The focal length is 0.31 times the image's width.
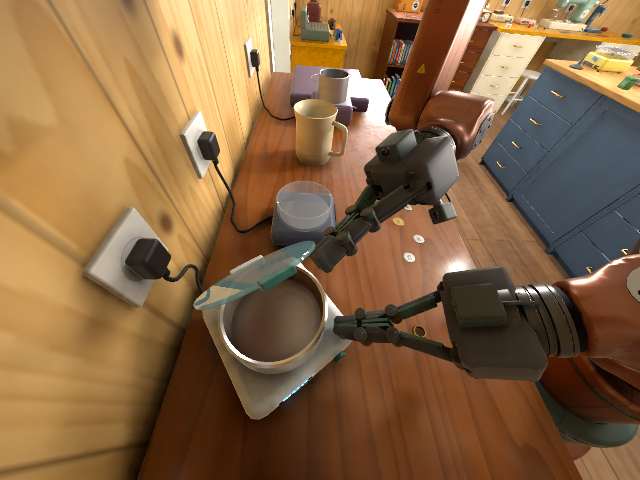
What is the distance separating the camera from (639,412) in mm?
428

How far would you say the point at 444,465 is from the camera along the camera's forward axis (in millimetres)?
280

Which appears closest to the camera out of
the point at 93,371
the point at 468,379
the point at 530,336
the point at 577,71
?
the point at 530,336

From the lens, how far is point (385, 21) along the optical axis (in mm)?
2680

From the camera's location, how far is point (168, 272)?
0.924 feet

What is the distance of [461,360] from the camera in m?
0.202

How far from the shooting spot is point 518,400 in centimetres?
32.7

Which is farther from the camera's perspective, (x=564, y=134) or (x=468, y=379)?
(x=564, y=134)

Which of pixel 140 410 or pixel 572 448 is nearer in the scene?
pixel 140 410

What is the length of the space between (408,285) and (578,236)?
1.785 meters

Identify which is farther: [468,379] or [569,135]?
[569,135]

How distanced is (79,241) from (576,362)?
867mm

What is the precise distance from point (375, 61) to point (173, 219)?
3.701 metres

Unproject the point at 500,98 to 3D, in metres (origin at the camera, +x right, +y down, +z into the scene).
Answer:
(2.294, -1.798, 2.858)

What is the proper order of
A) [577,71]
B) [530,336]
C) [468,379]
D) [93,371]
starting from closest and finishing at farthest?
1. [530,336]
2. [93,371]
3. [468,379]
4. [577,71]

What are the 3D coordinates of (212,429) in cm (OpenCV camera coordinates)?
(-13.6, 24.0, 28.5)

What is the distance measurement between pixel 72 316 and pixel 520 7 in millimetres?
4497

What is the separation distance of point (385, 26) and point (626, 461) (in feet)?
12.858

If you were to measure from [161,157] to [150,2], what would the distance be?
18.2cm

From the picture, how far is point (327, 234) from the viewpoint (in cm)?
25.6

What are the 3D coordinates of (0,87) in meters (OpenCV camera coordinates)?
(-0.206, -0.098, 0.145)

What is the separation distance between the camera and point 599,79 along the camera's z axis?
139.8cm

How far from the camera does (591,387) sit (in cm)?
46.9
